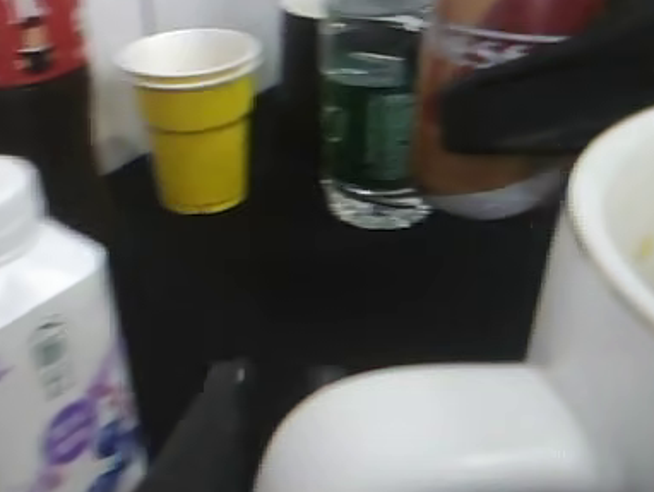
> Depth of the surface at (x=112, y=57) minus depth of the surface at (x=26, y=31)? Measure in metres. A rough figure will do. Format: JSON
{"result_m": 0.17}
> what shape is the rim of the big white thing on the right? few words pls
Rounded, like a circle
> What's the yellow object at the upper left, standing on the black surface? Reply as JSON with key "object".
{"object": "paper cup"}
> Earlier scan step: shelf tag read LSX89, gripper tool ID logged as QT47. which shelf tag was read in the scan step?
LSX89
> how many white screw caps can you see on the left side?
There is one white cap.
